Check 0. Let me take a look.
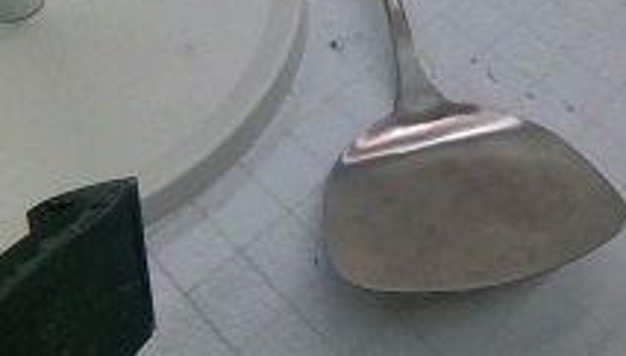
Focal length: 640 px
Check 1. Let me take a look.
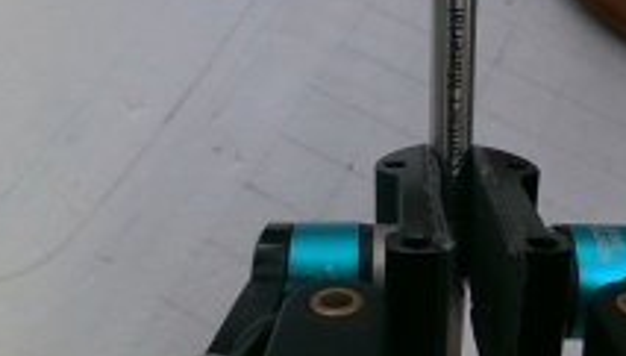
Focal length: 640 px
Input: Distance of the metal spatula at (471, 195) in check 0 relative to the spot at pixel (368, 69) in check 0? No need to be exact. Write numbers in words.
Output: Eight centimetres.
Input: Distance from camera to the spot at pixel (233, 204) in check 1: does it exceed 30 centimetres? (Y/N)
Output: N.
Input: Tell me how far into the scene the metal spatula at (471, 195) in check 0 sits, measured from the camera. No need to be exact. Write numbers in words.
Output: Eighteen centimetres.
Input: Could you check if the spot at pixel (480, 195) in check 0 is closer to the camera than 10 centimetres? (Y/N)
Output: N.
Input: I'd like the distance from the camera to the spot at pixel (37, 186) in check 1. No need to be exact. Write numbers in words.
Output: Nineteen centimetres.
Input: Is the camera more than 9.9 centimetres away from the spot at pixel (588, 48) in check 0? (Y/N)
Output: Y.
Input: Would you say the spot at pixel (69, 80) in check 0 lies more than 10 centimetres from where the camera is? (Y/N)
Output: Y.
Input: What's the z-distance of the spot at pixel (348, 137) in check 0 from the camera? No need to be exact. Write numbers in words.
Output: Twenty-two centimetres.
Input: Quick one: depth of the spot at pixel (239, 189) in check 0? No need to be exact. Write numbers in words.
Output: Twenty-one centimetres.
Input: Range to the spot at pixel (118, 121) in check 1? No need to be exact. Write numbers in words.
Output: Twenty centimetres.
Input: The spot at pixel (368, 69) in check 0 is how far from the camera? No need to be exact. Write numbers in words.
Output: Twenty-three centimetres.
